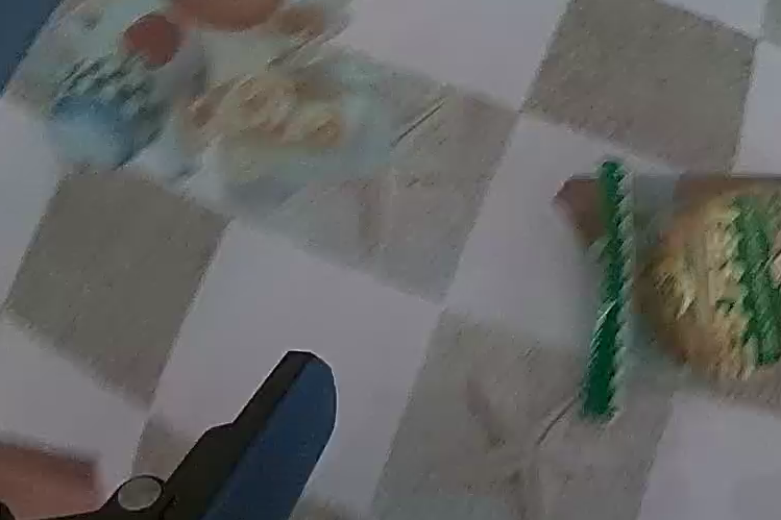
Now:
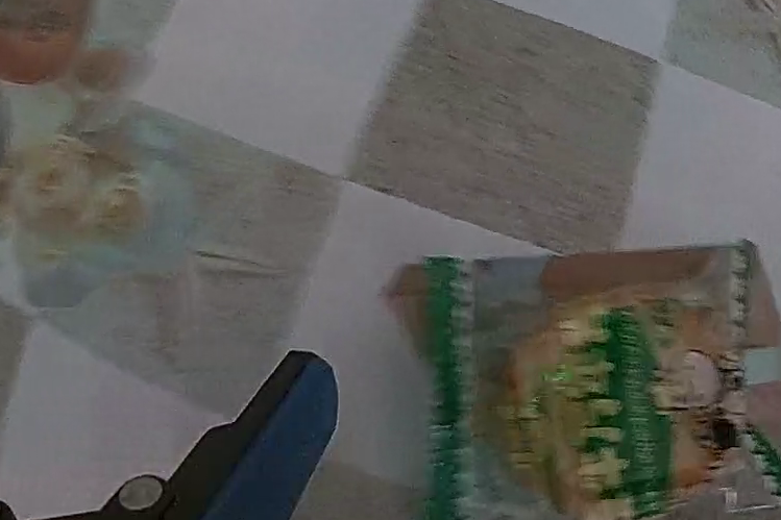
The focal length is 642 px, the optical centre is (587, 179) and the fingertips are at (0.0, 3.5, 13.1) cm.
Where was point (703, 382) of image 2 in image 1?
out of view
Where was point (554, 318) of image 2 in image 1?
[695, 206]
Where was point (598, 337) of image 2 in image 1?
[728, 217]
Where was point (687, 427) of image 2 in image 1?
out of view
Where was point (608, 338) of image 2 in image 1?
[736, 216]
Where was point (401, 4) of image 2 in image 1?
out of view
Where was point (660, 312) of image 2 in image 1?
[774, 201]
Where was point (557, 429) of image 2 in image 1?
[699, 290]
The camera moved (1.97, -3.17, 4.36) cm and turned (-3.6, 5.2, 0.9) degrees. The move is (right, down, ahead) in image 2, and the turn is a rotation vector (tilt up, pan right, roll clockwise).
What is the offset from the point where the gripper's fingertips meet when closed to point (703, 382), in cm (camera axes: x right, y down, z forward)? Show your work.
In image 1: out of view, so can't triangulate
Estimated depth ≈ 12.8 cm
Right of the camera ≈ 2.4 cm
Down from the camera ≈ 4.3 cm
Offset = (right, down, depth) − fingertips = (2.4, 4.3, 12.8) − (0.0, 3.5, 13.1) = (2.4, 0.8, -0.3) cm
Between the fingers? maybe
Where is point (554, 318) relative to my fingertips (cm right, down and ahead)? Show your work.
In image 1: (695, 206)
Lens distortion: small
With the camera's turn undone = (695, 206) rotated by (3.6, -5.2, -0.9) degrees = (636, 164)
Shift in y = 164 − 318 = -154 px
Pixels from centre = 164 − 179 = -15 px
Depth = (focal length × move down − pixels from centre × move ahead) / shift = (642 × (-3.17) − (-15) × 4.36) / (-154) = (-2035.14 − (-65.4)) / (-154) = -1969.74 / (-154) = 12.8 cm
Right of the camera = (x − centre x) × depth / focal length = (554 − 587) × 12.8 / 642 = -0.7 cm
Down from the camera = (y − centre y) × depth / focal length = (318 − 179) × 12.8 / 642 = 2.8 cm
Offset = (right, down, depth) − fingertips = (-0.7, 2.8, 12.8) − (0.0, 3.5, 13.1) = (-0.7, -0.7, -0.3) cm
Between the fingers? yes
